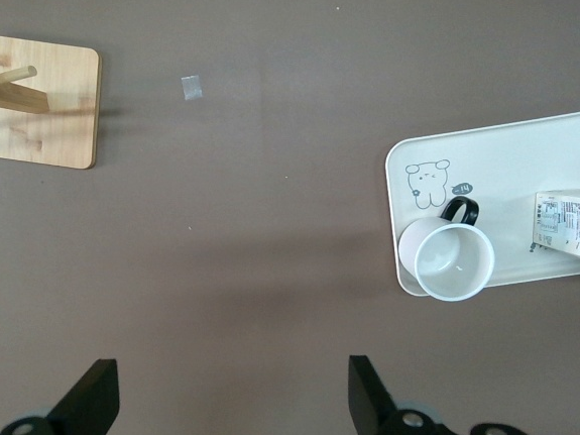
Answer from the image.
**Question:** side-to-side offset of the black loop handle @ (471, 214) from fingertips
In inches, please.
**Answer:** 10.5 inches to the right

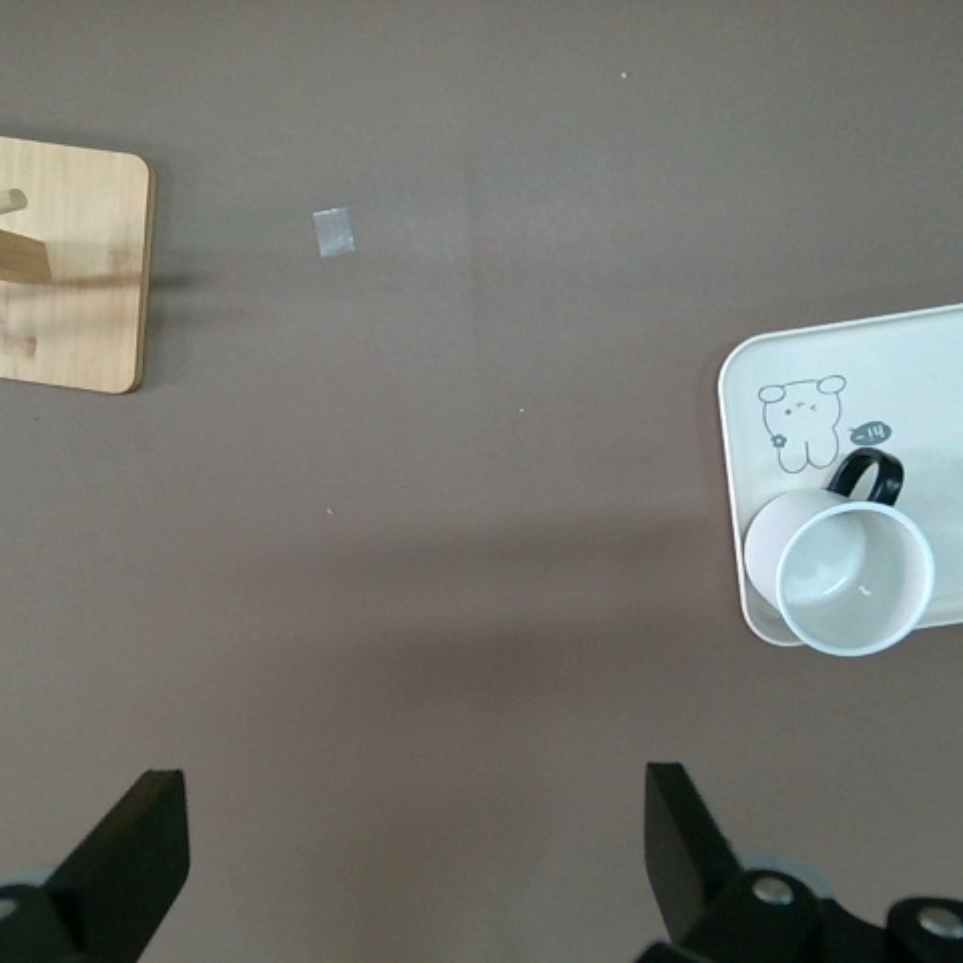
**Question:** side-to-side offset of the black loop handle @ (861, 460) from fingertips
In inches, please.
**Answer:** 10.5 inches to the right

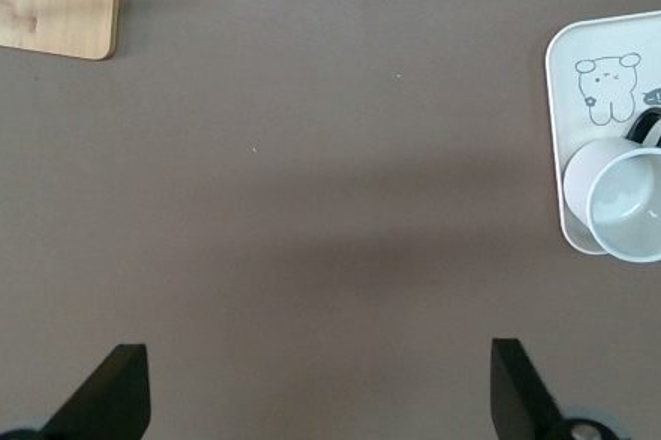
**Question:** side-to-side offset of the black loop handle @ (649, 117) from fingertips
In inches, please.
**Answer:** 10.5 inches to the right

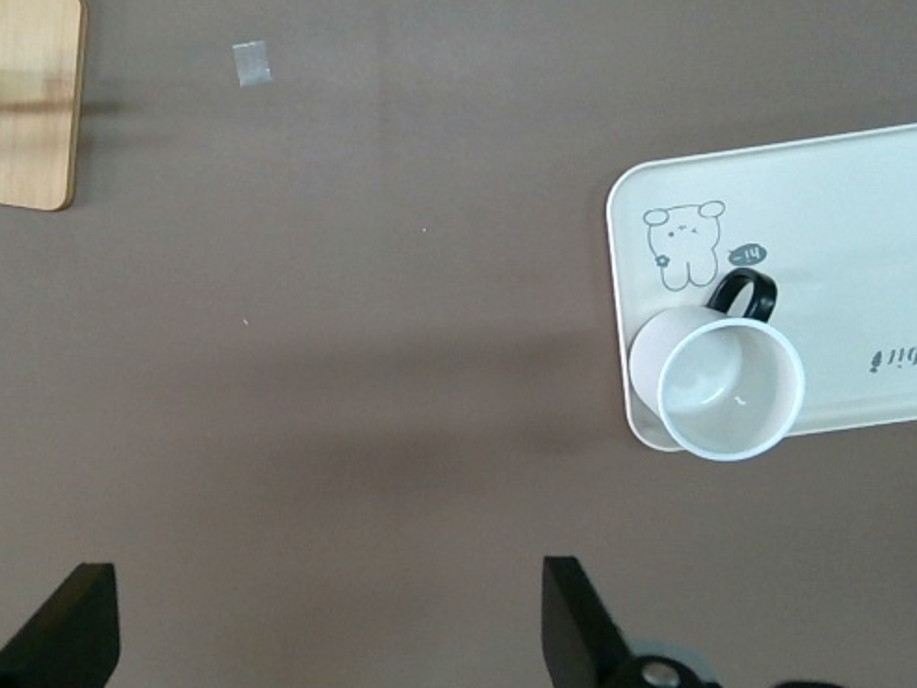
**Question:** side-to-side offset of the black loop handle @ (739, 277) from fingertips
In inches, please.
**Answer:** 10.4 inches to the right

